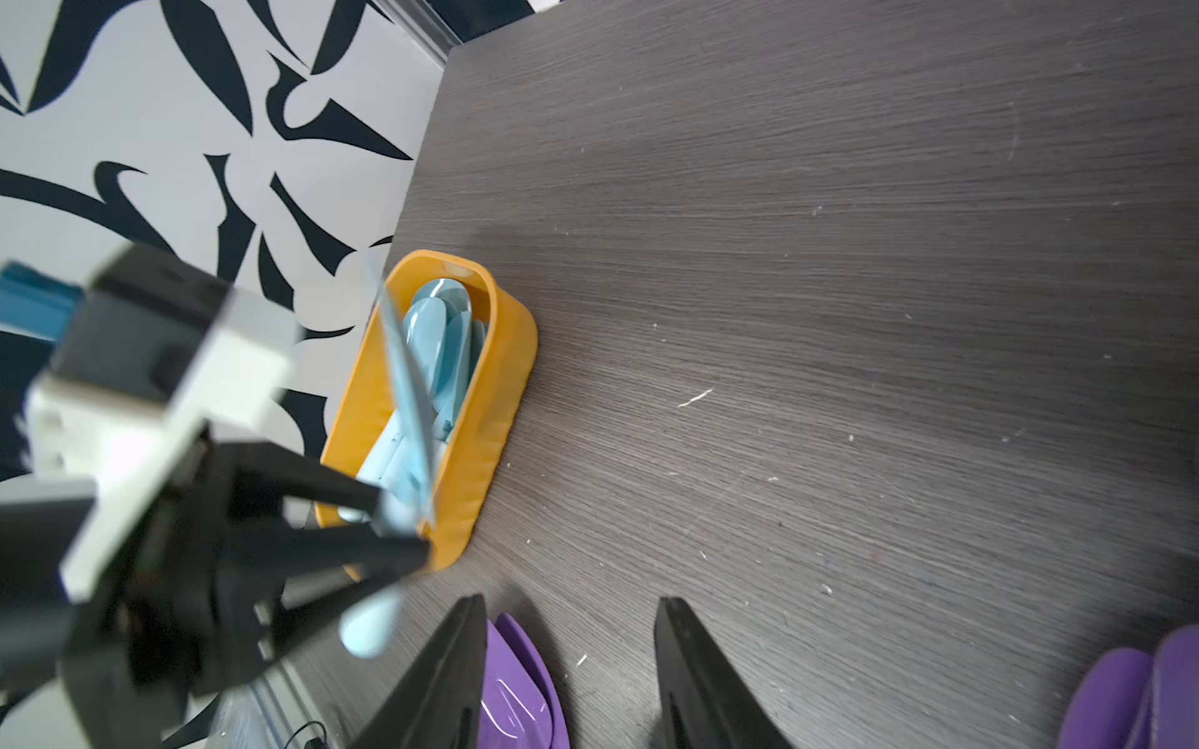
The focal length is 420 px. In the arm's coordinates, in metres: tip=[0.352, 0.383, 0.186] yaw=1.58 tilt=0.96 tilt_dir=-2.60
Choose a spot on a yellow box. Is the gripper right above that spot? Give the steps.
Yellow box: pixel (494, 416)
Spot straight below the gripper: (579, 616)
Offset right in the picture ~ -0.173 m
Offset up in the picture ~ 0.092 m
Picture right, in the arm's axes = (cos(yaw), sin(yaw)) = (cos(1.58), sin(1.58)) = (-0.009, 1.000)
Picture up, in the arm's axes = (-sin(yaw), cos(yaw)) = (-1.000, -0.009)
Move = offset right * picture right + offset up * picture up = -0.173 * (-0.009, 1.000) + 0.092 * (-1.000, -0.009) = (-0.090, -0.174) m
New position = tip + move = (0.352, 0.383) + (-0.090, -0.174) = (0.262, 0.209) m
Length of the move = sqrt((-0.090)**2 + (-0.174)**2) = 0.196 m
Lined up (within 0.02 m)? 0.196 >= 0.02, so no
